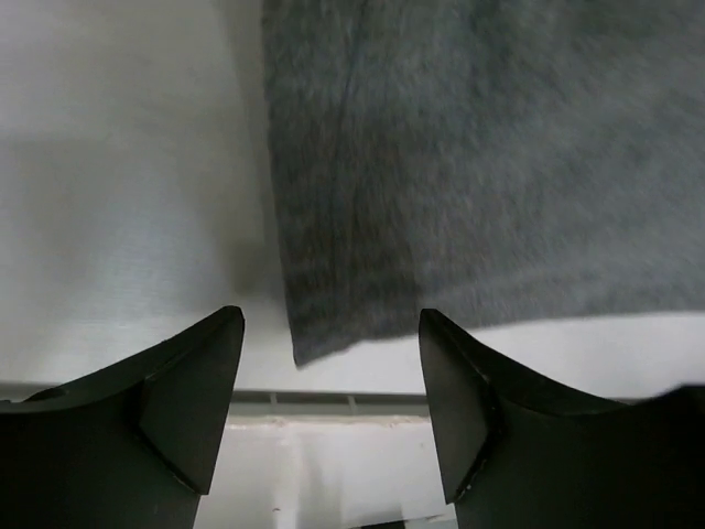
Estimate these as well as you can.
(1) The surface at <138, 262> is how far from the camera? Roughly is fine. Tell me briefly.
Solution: 5 inches or so.
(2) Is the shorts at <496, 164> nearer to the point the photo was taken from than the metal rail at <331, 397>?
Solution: yep
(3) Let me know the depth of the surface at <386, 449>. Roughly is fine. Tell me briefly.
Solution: I'd estimate 13 inches.
